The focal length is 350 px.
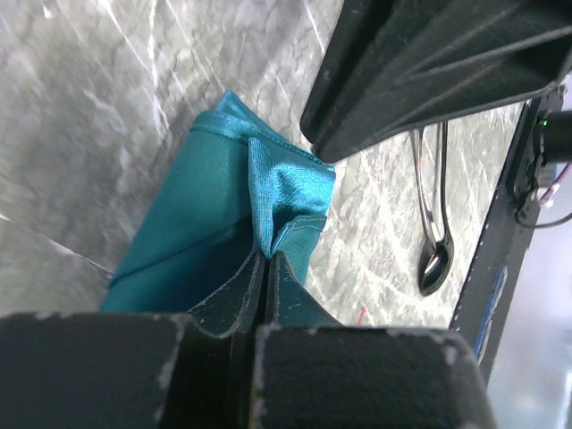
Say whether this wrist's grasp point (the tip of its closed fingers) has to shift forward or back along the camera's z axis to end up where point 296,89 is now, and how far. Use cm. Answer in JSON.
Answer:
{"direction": "forward", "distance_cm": 4.5}

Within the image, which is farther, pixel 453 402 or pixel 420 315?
pixel 420 315

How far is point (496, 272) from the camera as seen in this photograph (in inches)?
15.09

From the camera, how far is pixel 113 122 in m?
0.138

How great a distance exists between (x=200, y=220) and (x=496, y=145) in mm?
352

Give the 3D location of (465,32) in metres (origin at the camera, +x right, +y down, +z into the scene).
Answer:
(0.049, -0.050, 0.094)

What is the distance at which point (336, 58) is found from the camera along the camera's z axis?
4.35 inches

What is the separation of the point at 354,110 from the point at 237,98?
7.0 centimetres

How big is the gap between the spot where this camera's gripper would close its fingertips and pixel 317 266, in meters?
0.070

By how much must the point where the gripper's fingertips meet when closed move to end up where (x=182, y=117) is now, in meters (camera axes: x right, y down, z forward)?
(-0.039, -0.062, 0.006)

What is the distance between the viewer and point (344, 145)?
0.116 m

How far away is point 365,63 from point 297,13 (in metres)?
0.115

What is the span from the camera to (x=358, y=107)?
0.104 metres

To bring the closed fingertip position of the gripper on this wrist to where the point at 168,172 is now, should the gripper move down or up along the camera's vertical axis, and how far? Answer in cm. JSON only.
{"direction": "up", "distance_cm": 3.6}

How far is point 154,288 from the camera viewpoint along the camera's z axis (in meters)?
0.141

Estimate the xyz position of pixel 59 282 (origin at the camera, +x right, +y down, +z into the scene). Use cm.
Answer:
(-8.4, 2.5, 13.0)

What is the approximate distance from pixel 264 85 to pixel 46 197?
11.2 cm

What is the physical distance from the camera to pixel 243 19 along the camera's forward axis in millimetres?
171

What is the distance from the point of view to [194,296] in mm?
148

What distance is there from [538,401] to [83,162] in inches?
26.30

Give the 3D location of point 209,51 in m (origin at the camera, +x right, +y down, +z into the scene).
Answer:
(-0.035, -0.077, 0.161)

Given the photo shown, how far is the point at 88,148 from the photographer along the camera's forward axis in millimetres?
133

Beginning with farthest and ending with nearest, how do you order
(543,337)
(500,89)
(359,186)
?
1. (543,337)
2. (359,186)
3. (500,89)

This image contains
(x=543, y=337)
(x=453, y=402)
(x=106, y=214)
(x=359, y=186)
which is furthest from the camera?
(x=543, y=337)

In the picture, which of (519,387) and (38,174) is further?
(519,387)

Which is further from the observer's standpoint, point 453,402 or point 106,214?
point 106,214

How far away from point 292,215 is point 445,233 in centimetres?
18.4
